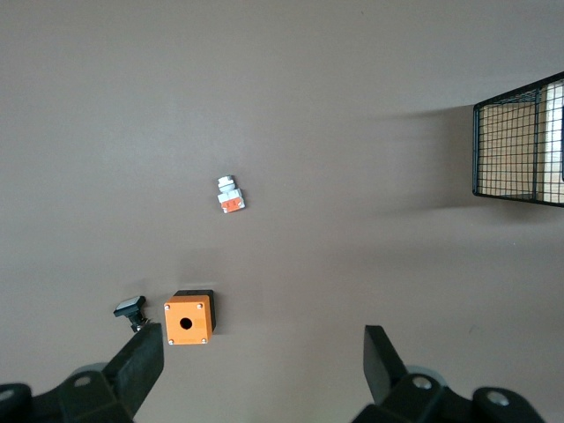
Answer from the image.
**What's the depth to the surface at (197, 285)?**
65.1 cm, roughly.

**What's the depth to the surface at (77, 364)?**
68.3 cm, roughly.

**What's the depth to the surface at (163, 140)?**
61.4 cm, roughly.

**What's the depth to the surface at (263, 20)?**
58.0 cm, roughly.

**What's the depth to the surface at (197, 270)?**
64.6 cm, roughly.

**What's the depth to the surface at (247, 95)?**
59.8 cm, roughly.

